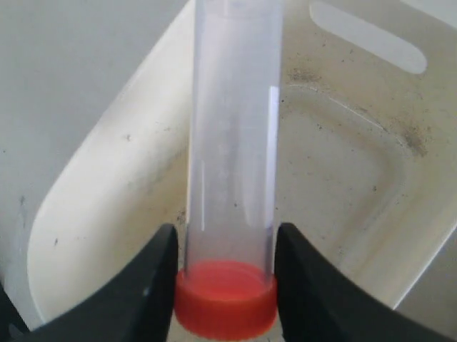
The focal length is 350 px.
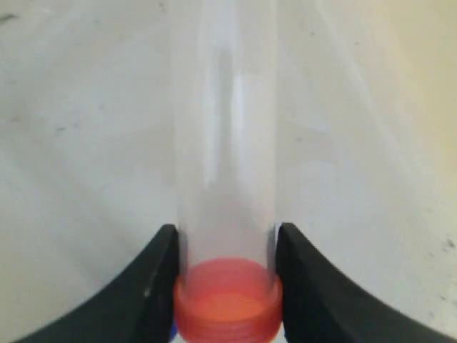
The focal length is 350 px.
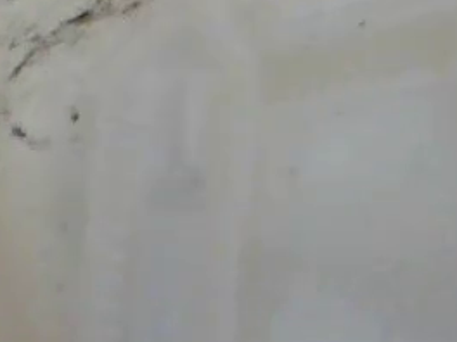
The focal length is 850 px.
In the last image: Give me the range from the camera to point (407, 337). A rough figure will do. 16 centimeters
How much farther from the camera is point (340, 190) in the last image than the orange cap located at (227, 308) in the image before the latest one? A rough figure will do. 6 centimeters
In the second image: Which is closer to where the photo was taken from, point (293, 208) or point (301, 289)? point (301, 289)
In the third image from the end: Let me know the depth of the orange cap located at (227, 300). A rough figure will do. 10 centimeters
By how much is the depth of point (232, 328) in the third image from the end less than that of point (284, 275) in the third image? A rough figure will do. 6 centimeters
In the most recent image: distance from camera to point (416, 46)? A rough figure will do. 15 centimeters
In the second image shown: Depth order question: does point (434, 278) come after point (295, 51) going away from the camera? yep
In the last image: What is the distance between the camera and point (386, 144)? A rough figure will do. 15 centimeters
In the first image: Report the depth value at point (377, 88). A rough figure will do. 25 centimeters
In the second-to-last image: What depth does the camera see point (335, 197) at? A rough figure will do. 15 centimeters
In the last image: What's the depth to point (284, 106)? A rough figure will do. 16 centimeters
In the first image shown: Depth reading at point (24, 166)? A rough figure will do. 41 centimeters
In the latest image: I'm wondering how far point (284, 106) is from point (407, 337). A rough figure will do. 5 centimeters
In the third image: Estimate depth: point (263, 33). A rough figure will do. 15 centimeters
